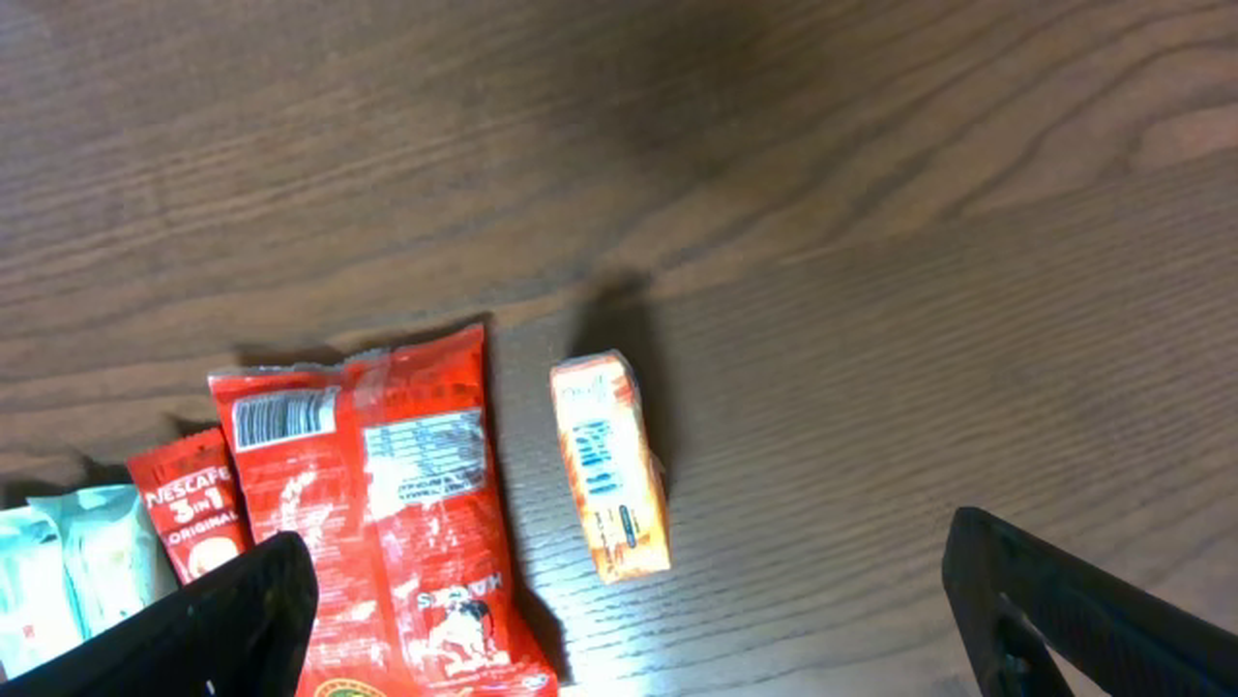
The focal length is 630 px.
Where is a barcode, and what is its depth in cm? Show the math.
Pixel: (277, 417)
Edge pixels: (282, 391), (290, 439)
Size in the image = √((290 − 282)² + (439 − 391)²) = 49 px
Real size ≈ 1.9 cm
Distance = focal length × real size ÷ size in the image = 630 × 1.9 ÷ 49 = 24.4 cm
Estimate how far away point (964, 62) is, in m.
0.251
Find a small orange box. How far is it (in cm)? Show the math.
Pixel: (604, 444)
Edge pixels: (583, 358), (639, 576)
Size in the image = √((639 − 583)² + (576 − 358)²) = 225 px
Real size ≈ 7.6 cm
Distance = focal length × real size ÷ size in the image = 630 × 7.6 ÷ 225 = 21.3 cm
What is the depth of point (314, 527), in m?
0.234
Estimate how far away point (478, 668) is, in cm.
23.3
